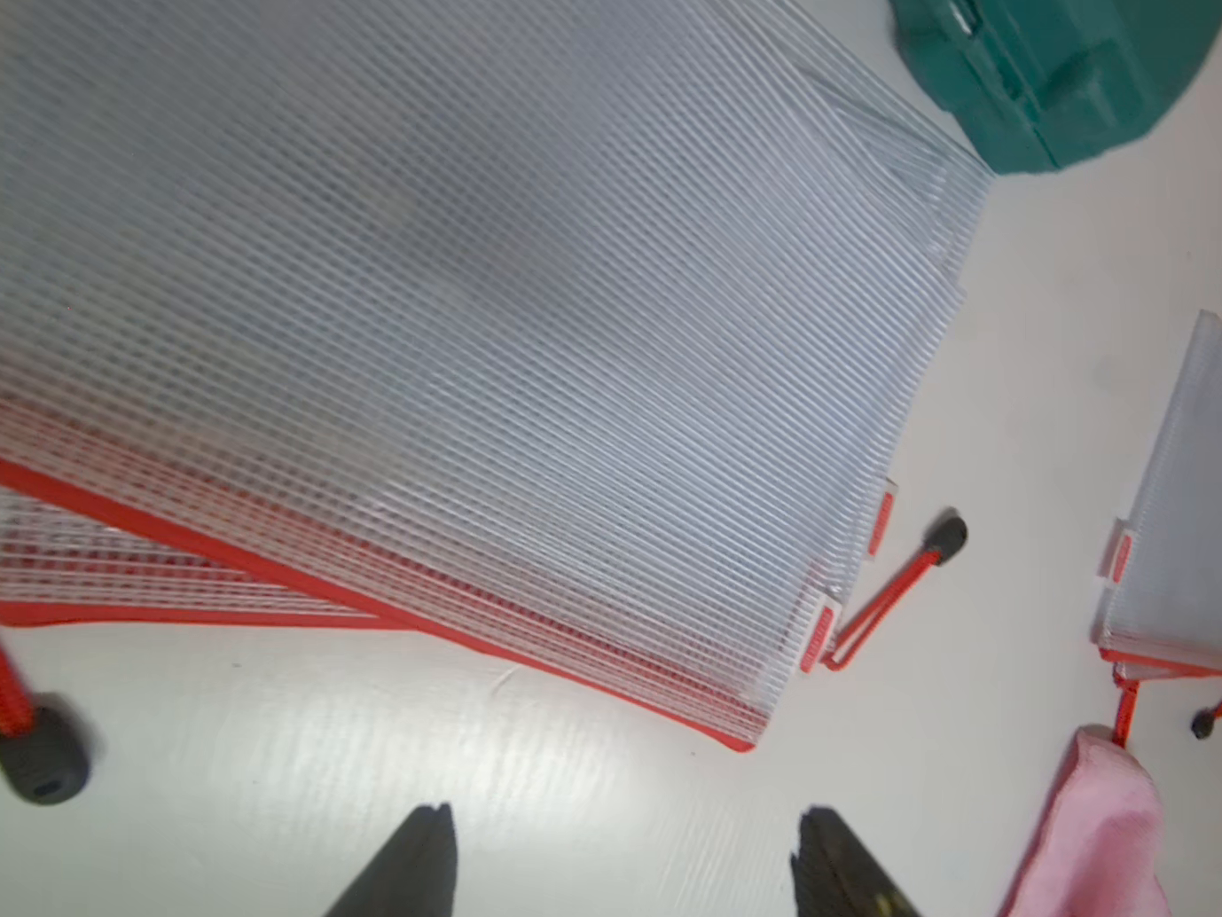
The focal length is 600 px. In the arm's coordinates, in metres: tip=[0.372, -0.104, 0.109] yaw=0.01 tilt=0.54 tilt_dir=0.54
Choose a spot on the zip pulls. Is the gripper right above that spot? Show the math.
Zip pulls: pixel (39, 770)
Going straight down, the gripper lands at: (488, 631)
Gap right in the picture ~ -0.101 m
Gap up in the picture ~ -0.014 m
Picture right, in the arm's axes = (cos(yaw), sin(yaw)) = (cos(0.01), sin(0.01)) = (1.000, 0.010)
Picture up, in the arm's axes = (-sin(yaw), cos(yaw)) = (-0.010, 1.000)
Move = gap right * picture right + gap up * picture up = -0.101 * (1.000, 0.010) + (-0.014) * (-0.010, 1.000) = (-0.101, -0.015) m
New position = tip + move = (0.372, -0.104) + (-0.101, -0.015) = (0.271, -0.119) m
Length of the move = sqrt((-0.101)**2 + (-0.015)**2) = 0.102 m
Lined up (within 0.02 m)? 0.102 >= 0.02, so no
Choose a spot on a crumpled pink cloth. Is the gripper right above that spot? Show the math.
Crumpled pink cloth: pixel (1087, 895)
Going straight down, the gripper lands at: (488, 631)
Gap right in the picture ~ 0.354 m
Gap up in the picture ~ -0.227 m
Picture right, in the arm's axes = (cos(yaw), sin(yaw)) = (cos(0.01), sin(0.01)) = (1.000, 0.010)
Picture up, in the arm's axes = (-sin(yaw), cos(yaw)) = (-0.010, 1.000)
Move = gap right * picture right + gap up * picture up = 0.354 * (1.000, 0.010) + (-0.227) * (-0.010, 1.000) = (0.356, -0.223) m
New position = tip + move = (0.372, -0.104) + (0.356, -0.223) = (0.728, -0.327) m
Length of the move = sqrt(0.356**2 + (-0.223)**2) = 0.420 m
Lined up (within 0.02 m)? 0.420 >= 0.02, so no
